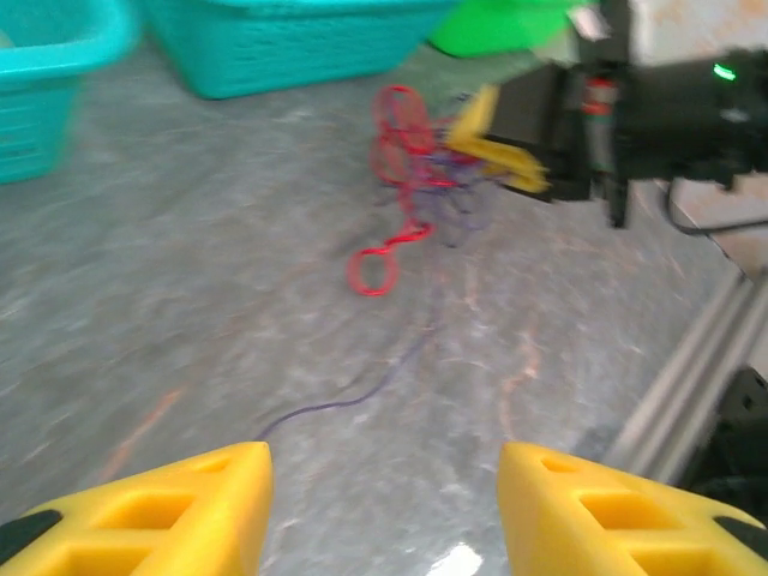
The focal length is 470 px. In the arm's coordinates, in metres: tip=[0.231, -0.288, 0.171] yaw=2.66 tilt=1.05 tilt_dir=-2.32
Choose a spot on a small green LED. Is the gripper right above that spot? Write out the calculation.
Small green LED: at (725, 72)
Where the gripper would land: (250, 524)
Error right in the image ≈ 0.149 m
Error up in the image ≈ 0.166 m
Image right, in the arm's axes = (cos(yaw), sin(yaw)) = (cos(2.66), sin(2.66)) = (-0.886, 0.463)
Image up, in the arm's axes = (-sin(yaw), cos(yaw)) = (-0.463, -0.886)
Move = error right × image right + error up × image up = 0.149 × (-0.886, 0.463) + 0.166 × (-0.463, -0.886) = (-0.209, -0.078) m
Target = tip + move = (0.231, -0.288) + (-0.209, -0.078) = (0.022, -0.366) m
Length of the move = √((-0.209)² + (-0.078)²) = 0.223 m
Lined up (within 0.02 m)? 0.223 ≥ 0.02, so no
